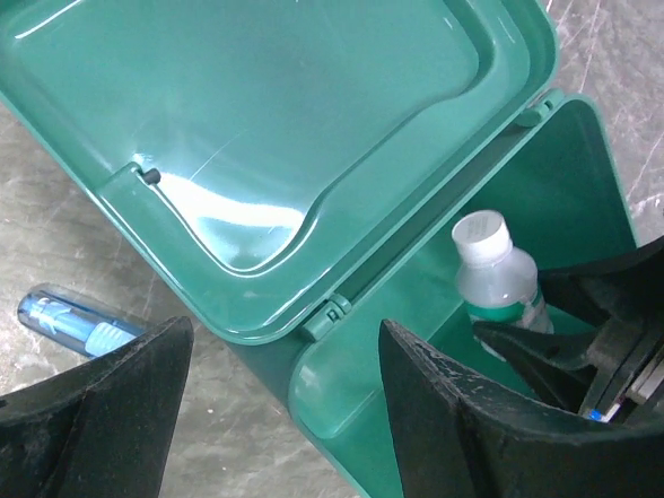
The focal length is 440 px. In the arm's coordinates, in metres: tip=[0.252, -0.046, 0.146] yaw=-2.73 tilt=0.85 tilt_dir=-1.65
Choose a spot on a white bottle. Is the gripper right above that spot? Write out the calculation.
White bottle: at (497, 279)
Going straight down, the gripper lands at: (273, 314)
Gap right in the picture: about 0.145 m
Gap up in the picture: about 0.001 m
Picture right, in the arm's axes = (cos(yaw), sin(yaw)) = (cos(-2.73), sin(-2.73)) = (-0.916, -0.400)
Picture up, in the arm's axes = (-sin(yaw), cos(yaw)) = (0.400, -0.916)
Move = gap right * picture right + gap up * picture up = 0.145 * (-0.916, -0.400) + 0.001 * (0.400, -0.916) = (-0.132, -0.059) m
New position = tip + move = (0.252, -0.046) + (-0.132, -0.059) = (0.120, -0.105) m
Distance to move = sqrt((-0.132)^2 + (-0.059)^2) = 0.145 m
Lined up (within 0.02 m)? 0.145 >= 0.02, so no
